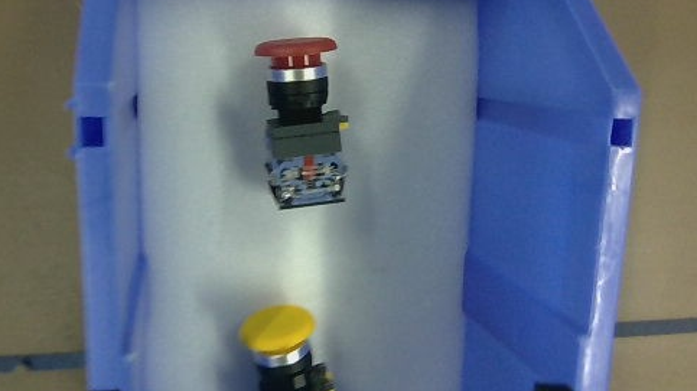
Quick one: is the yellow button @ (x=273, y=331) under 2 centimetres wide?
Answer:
nope
